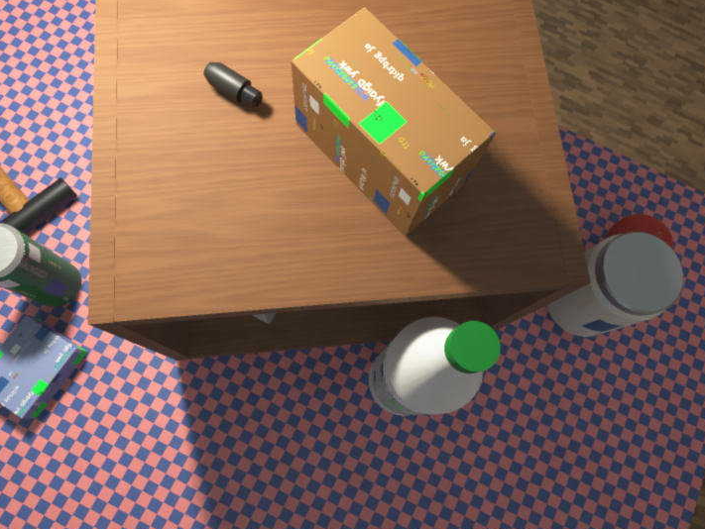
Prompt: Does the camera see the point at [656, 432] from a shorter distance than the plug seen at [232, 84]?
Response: Nope

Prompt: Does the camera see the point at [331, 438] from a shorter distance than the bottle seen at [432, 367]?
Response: Nope

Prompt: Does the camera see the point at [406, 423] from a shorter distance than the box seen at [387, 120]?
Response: Nope

